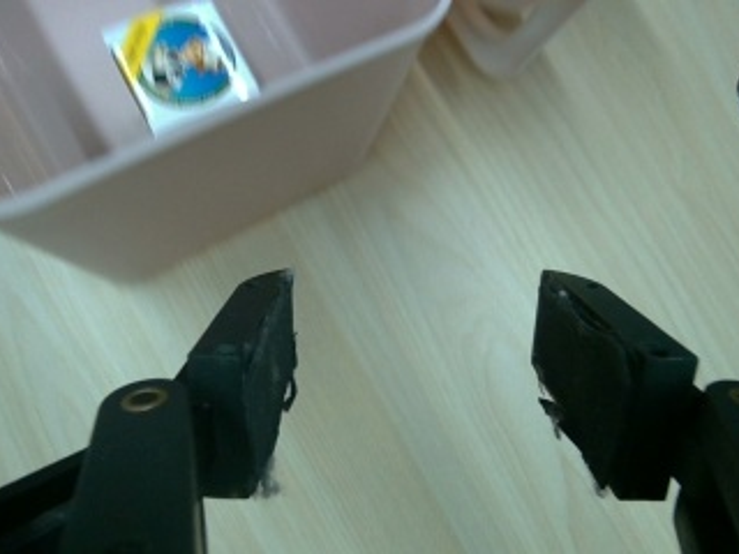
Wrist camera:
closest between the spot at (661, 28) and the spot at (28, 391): the spot at (28, 391)
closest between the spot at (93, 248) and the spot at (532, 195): the spot at (93, 248)
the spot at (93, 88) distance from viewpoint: 244 millimeters
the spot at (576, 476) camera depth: 258 millimeters
